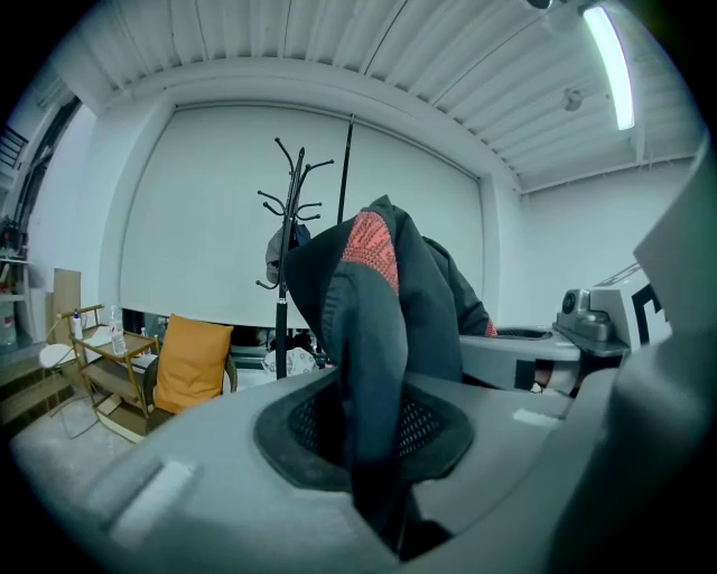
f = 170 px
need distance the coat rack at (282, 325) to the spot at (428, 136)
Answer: 209.3 centimeters.
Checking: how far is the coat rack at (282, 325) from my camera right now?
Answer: 69.7 centimeters.
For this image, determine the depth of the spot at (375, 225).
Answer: 8.5 centimeters.
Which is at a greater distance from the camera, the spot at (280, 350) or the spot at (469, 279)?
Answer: The spot at (469, 279).
